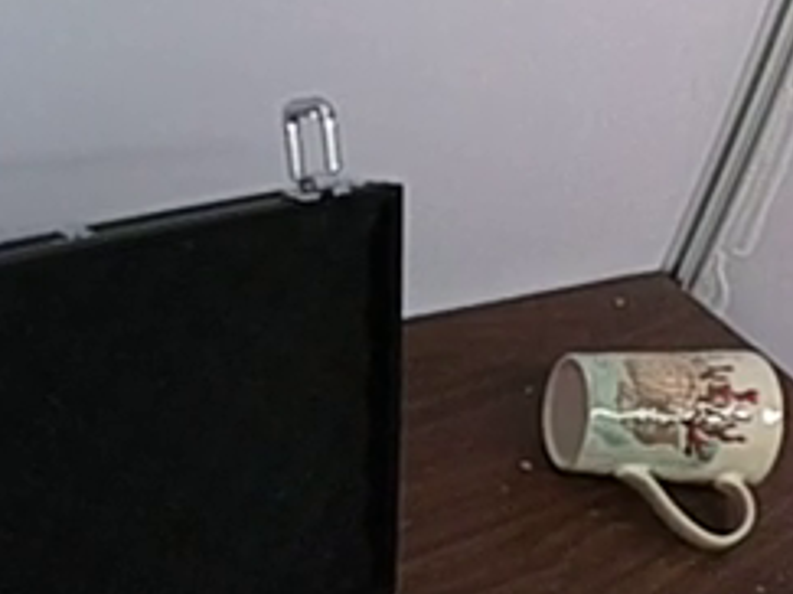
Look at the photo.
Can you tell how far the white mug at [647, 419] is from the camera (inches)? The white mug at [647, 419] sits about 25.6 inches away.
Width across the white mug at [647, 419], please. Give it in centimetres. The white mug at [647, 419]: about 10.5 centimetres.
